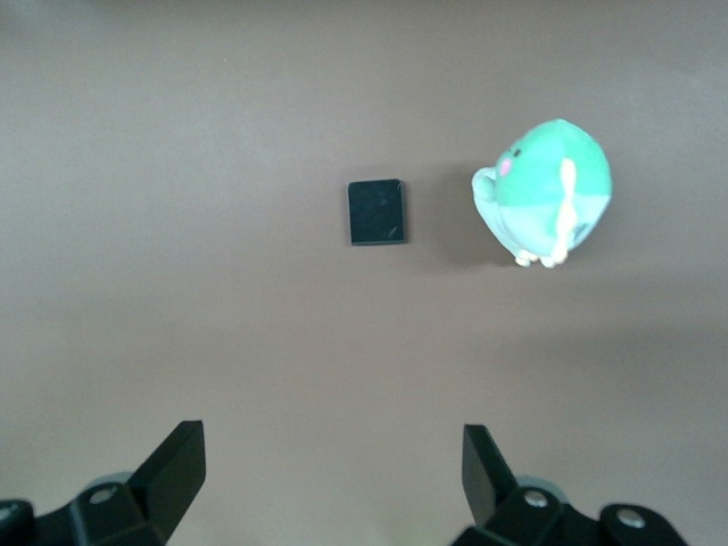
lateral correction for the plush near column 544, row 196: right
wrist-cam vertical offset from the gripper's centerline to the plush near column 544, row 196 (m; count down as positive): -0.103
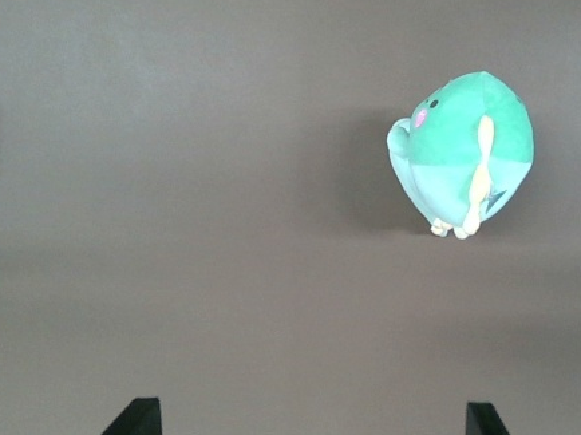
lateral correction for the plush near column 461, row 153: right
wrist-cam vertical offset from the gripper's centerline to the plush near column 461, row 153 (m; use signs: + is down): -0.088
